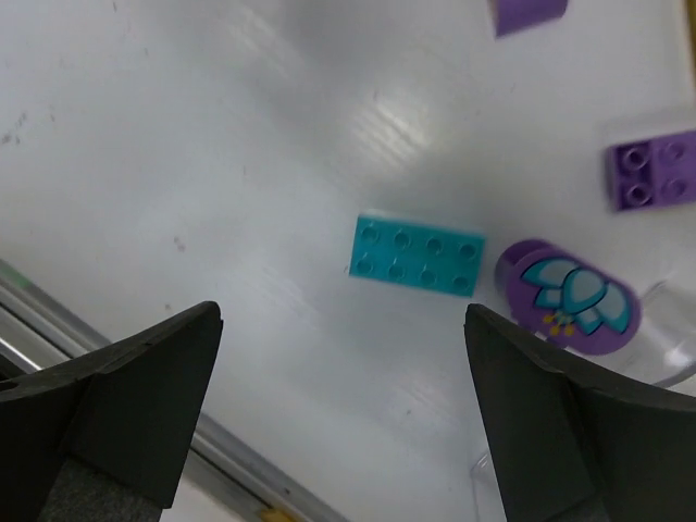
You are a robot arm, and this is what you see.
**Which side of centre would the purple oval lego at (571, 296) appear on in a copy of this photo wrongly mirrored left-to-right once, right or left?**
left

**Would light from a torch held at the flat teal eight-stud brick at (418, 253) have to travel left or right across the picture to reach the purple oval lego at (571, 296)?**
right

